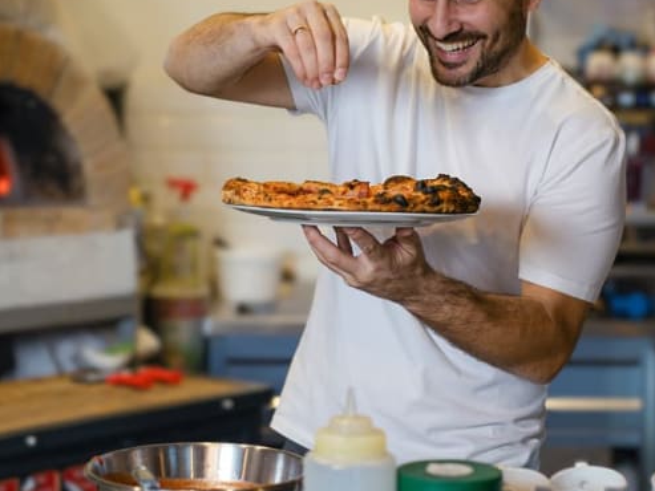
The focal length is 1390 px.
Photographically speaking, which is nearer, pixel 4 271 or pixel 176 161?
pixel 4 271

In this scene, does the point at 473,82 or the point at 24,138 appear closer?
the point at 473,82

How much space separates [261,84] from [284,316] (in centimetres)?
207

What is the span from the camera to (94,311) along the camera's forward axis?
3.99m

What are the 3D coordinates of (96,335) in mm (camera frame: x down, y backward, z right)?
(266, -4144, -687)

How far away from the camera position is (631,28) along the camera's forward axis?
16.1 feet

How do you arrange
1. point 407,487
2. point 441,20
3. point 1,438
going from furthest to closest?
point 1,438
point 441,20
point 407,487

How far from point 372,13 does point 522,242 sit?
273 cm

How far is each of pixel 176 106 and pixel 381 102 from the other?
2658mm

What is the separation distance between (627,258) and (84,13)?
1.99 meters

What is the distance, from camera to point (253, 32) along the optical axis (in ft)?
6.65

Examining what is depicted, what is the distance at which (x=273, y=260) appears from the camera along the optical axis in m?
4.33

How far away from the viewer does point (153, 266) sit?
14.9 ft

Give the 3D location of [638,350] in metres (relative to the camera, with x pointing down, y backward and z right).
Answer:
(0.32, -4.28, 0.96)

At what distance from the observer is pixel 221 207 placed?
189 inches

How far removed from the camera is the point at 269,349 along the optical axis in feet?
14.0

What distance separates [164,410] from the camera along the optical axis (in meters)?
3.55

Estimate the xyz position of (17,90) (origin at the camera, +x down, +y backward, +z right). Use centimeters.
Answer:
(-44, -393, -88)

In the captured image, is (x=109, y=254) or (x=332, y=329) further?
(x=109, y=254)

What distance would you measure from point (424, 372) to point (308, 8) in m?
0.56

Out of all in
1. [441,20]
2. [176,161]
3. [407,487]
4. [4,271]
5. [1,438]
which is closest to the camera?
[407,487]

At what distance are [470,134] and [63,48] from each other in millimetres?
2040

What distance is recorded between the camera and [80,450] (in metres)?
3.42
